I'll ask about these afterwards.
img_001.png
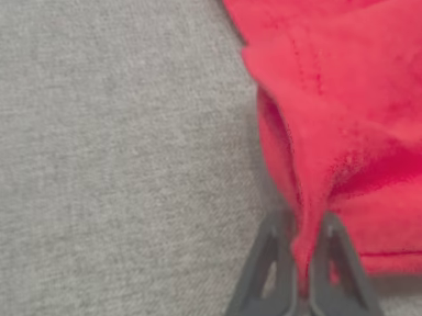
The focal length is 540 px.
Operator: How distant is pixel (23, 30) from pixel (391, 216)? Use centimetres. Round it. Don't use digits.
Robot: Thirteen centimetres.
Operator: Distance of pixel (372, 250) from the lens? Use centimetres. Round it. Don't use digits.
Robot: Eleven centimetres.
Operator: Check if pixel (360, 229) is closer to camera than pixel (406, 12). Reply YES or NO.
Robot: YES.
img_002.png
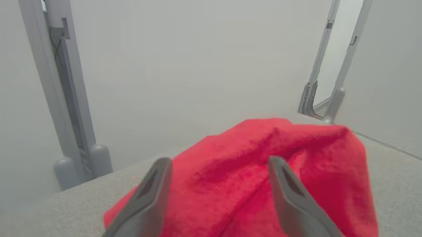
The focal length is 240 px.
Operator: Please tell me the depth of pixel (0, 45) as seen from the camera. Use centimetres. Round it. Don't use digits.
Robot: Thirty-seven centimetres.
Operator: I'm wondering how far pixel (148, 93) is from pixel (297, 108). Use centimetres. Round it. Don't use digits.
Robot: Eighty centimetres.
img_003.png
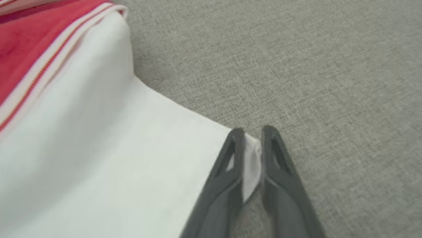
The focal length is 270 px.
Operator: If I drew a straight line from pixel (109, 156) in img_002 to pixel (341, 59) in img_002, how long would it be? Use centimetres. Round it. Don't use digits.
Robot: Ninety-three centimetres.
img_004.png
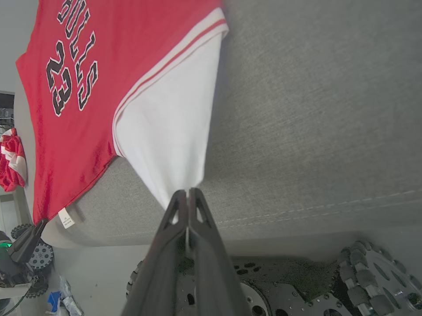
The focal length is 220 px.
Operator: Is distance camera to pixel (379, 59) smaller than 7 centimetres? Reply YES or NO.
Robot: NO.
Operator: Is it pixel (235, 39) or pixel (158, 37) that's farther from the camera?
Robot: Pixel (158, 37).
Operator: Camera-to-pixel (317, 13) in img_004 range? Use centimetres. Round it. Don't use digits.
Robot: Eleven centimetres.
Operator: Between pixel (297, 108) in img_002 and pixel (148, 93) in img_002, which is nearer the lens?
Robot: Pixel (148, 93) in img_002.
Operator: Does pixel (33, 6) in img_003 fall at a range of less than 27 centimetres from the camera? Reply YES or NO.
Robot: YES.
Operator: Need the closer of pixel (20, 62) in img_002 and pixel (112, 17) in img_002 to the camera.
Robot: Pixel (20, 62) in img_002.
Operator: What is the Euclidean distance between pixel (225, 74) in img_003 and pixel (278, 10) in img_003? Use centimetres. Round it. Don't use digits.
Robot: Five centimetres.
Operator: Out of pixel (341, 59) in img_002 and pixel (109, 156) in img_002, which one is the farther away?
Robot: Pixel (341, 59) in img_002.
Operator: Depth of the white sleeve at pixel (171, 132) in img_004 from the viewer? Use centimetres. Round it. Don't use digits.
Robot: Fifteen centimetres.
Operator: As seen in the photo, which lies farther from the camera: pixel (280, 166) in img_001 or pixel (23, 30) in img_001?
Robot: Pixel (23, 30) in img_001.
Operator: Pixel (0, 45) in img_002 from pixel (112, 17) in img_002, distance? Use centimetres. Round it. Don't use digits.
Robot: Eighteen centimetres.
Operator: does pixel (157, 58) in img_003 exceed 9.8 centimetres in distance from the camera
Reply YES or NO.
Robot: YES.
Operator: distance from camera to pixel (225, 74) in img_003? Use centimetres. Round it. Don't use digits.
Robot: Twelve centimetres.
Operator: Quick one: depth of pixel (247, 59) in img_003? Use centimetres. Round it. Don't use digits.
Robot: Twelve centimetres.
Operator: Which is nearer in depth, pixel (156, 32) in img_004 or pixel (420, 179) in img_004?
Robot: Pixel (420, 179) in img_004.
